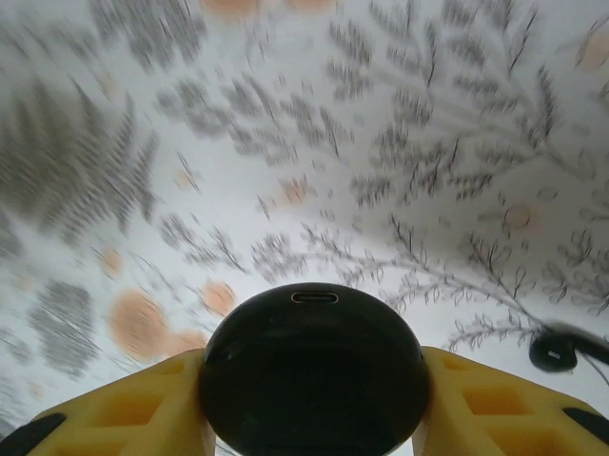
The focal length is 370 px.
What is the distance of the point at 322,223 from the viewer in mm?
174

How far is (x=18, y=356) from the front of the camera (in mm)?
247

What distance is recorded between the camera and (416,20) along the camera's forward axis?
0.511 ft

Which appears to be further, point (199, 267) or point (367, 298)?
point (199, 267)

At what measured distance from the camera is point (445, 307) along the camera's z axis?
159mm

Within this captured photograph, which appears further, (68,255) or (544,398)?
(68,255)

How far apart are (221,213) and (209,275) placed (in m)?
0.034

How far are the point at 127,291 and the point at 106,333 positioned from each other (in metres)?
0.032

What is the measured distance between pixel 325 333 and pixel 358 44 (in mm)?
138

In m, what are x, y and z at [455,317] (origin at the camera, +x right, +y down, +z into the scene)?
(0.063, 0.039, 0.159)

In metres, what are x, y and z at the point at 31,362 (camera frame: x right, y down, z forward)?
(-0.183, 0.090, 0.244)

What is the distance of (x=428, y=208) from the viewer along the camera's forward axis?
15.9 cm

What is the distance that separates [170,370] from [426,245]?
11.7 cm

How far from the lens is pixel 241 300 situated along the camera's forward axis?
0.191 m

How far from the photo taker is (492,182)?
151 mm

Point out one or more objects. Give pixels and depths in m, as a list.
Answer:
- black case (315, 366): 0.074 m
- little black earbud (557, 349): 0.141 m

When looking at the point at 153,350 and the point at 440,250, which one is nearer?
the point at 440,250

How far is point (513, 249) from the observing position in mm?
150
